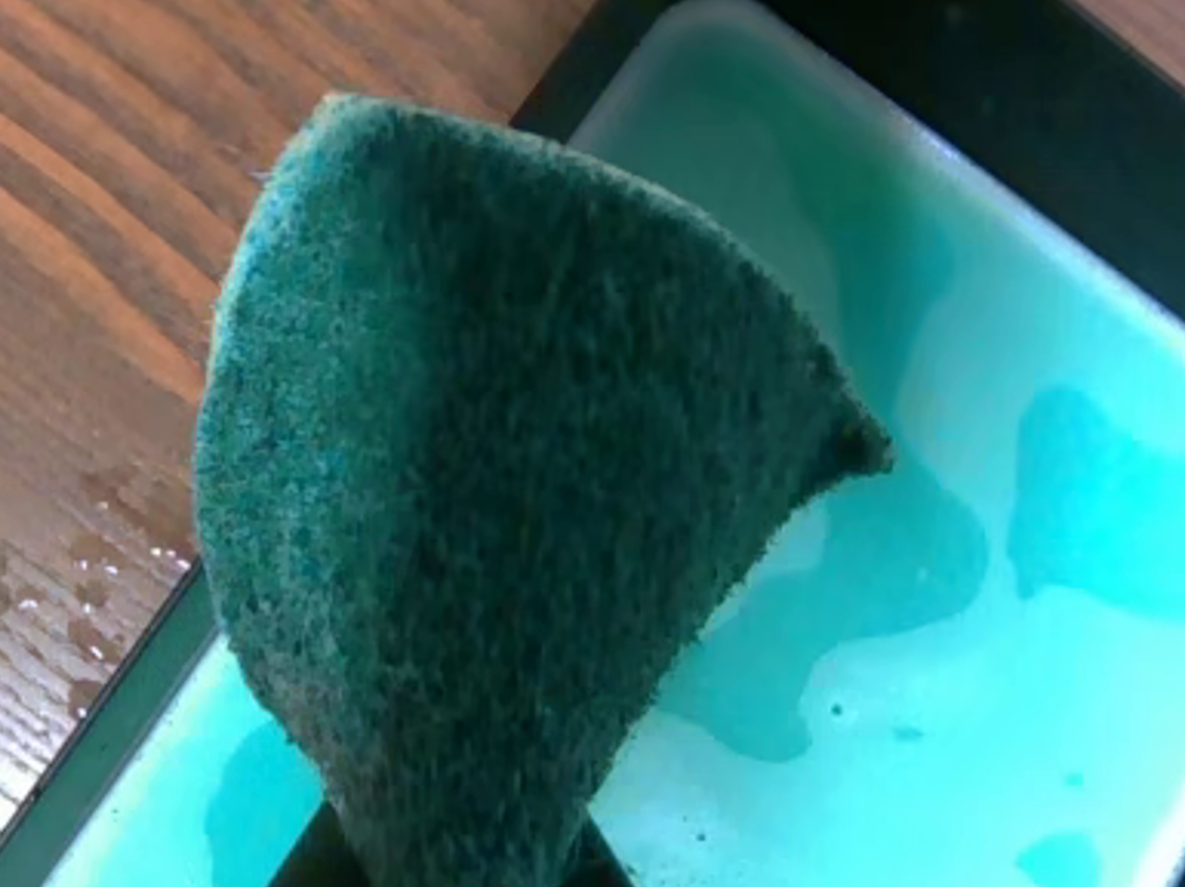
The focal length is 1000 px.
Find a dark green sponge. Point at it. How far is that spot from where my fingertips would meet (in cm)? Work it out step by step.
Where the fingertips would meet: at (441, 809), depth ≈ 9.5 cm
Dark green sponge: at (527, 420), depth ≈ 7.2 cm
Ahead = object depth - fingertip depth = 7.2 - 9.5 = -2.3 cm
Right of the fingertips ≈ 0.6 cm
Down from the fingertips ≈ -3.6 cm
Straight-line distance = √(ahead² + right² + down²) = √((-2.3)² + 0.6² + (-3.6)²) = 4.3 cm
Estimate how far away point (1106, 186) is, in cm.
17.8
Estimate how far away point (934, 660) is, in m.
0.185
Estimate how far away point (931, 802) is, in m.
0.183
